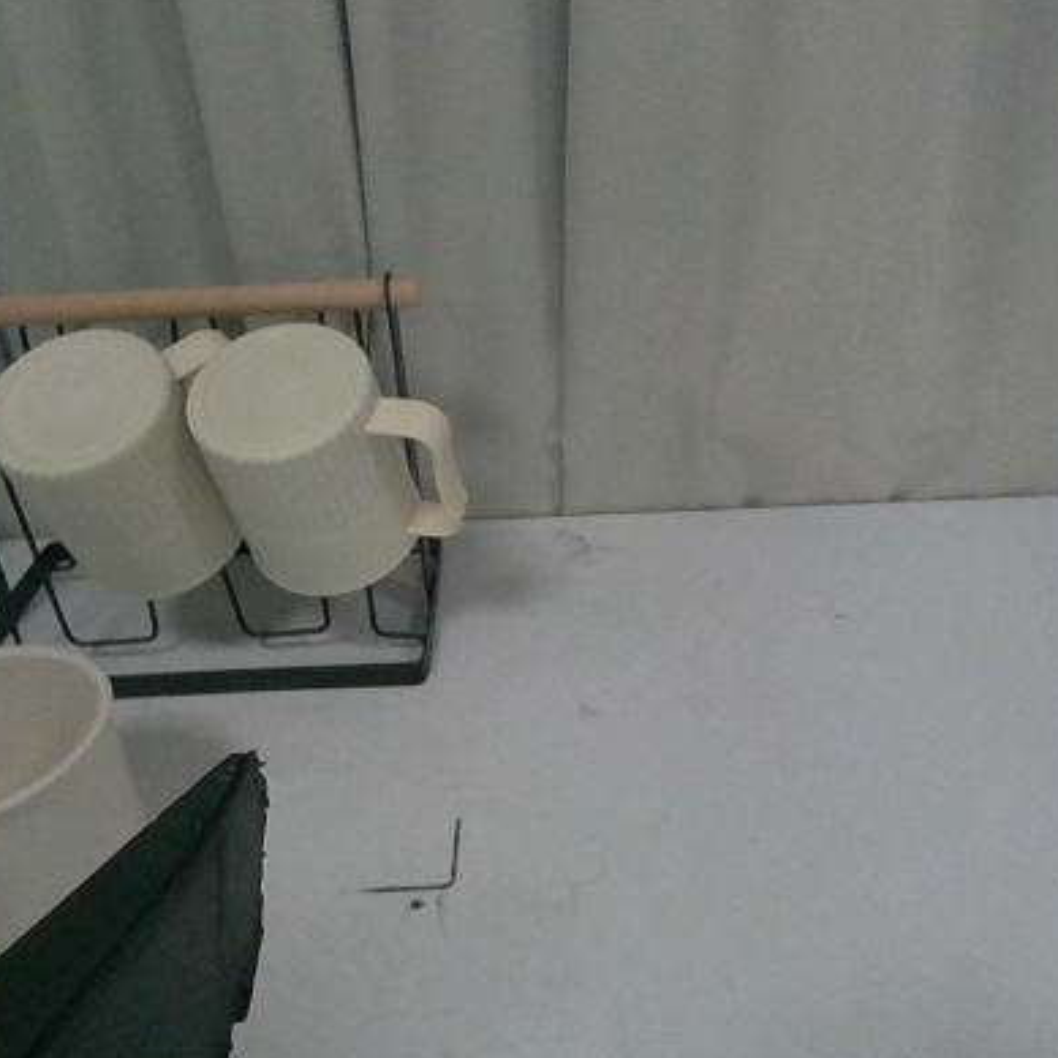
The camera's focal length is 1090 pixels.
Question: What's the minimum gripper opening that fits around the small white mug at (x=297, y=433)?
Options: 8.7 centimeters | 16.4 centimeters | 30.7 centimeters
Answer: 8.7 centimeters

